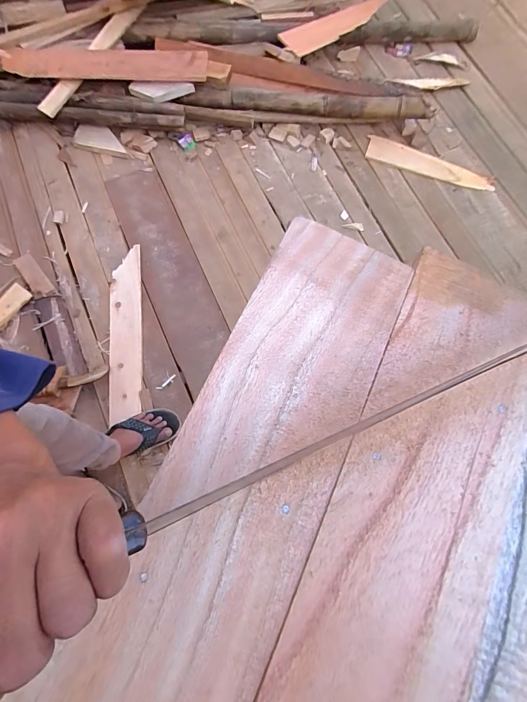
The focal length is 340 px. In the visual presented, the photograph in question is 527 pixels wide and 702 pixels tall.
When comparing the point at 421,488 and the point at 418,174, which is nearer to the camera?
the point at 421,488

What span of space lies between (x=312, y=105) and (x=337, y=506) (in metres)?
1.421

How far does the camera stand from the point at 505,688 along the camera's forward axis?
0.688ft

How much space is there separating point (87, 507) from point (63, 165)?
4.984 ft

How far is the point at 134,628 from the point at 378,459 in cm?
19.9

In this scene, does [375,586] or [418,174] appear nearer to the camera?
[375,586]

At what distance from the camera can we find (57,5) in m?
1.318

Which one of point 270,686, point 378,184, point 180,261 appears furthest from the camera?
point 378,184

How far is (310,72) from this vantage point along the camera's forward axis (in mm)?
1305

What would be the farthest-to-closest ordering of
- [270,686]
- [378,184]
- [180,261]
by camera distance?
[378,184] > [180,261] > [270,686]

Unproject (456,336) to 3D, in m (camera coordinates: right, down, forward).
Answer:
(0.162, -0.012, 0.282)

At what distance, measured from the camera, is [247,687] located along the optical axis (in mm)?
210

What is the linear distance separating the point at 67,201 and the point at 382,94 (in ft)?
4.128

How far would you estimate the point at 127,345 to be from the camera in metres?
1.060

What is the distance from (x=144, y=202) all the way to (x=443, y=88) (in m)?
1.291

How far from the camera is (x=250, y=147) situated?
1309 mm

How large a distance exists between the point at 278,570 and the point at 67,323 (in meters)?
1.102

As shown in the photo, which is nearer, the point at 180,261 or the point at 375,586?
the point at 375,586

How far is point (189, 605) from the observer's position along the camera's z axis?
22.3 centimetres

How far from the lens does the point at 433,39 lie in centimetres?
144.6

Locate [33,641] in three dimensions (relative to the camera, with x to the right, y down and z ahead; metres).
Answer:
(-0.083, 0.105, 0.121)

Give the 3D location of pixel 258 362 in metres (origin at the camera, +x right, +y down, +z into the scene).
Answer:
(-0.004, 0.010, 0.274)

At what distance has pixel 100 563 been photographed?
0.132 meters
